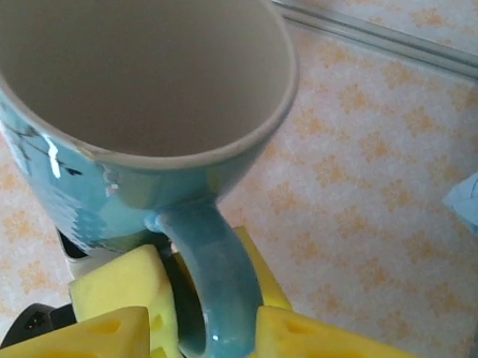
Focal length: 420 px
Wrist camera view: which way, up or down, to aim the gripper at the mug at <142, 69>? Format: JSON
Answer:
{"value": "up"}
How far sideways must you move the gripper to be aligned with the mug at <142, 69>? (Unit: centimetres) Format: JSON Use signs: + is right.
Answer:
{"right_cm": -2.3}
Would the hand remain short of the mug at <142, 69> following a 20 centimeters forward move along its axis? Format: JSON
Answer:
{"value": false}
